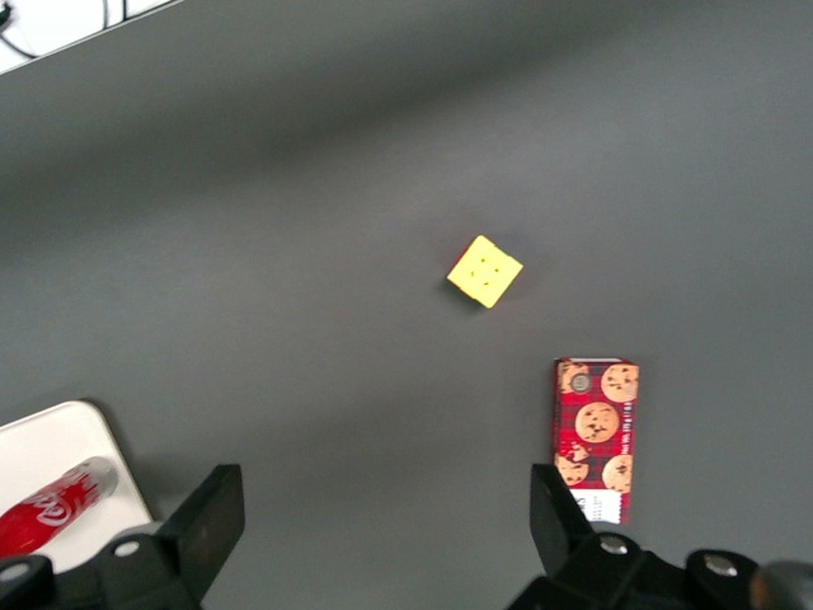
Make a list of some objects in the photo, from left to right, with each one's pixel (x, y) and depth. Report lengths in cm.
- white tray: [36, 450], 59.9 cm
- red soda bottle: [37, 519], 49.2 cm
- yellow sponge: [483, 272], 51.3 cm
- red cookie box: [596, 399], 54.5 cm

